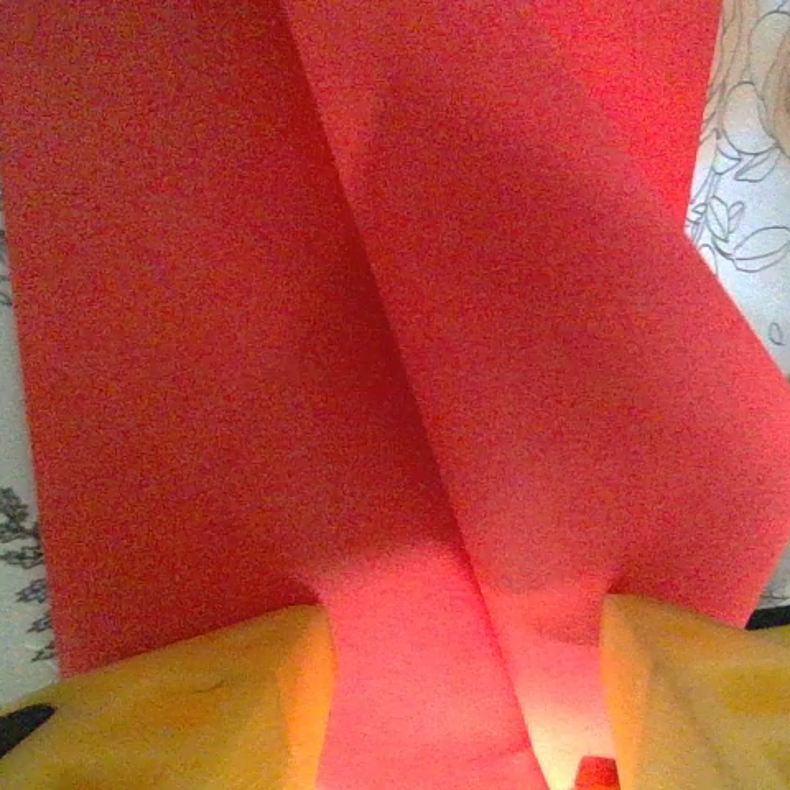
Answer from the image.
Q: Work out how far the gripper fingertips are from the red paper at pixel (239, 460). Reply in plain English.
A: Straight-line range from the fingertips to the red paper at pixel (239, 460): 4.1 centimetres.
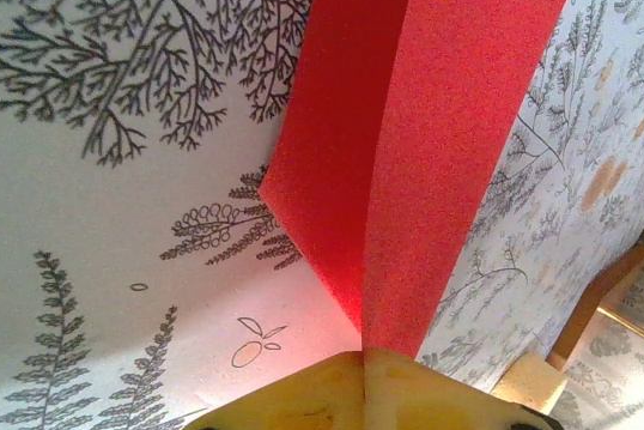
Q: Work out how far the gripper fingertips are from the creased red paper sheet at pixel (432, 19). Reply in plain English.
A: Straight-line range from the fingertips to the creased red paper sheet at pixel (432, 19): 7.4 centimetres.
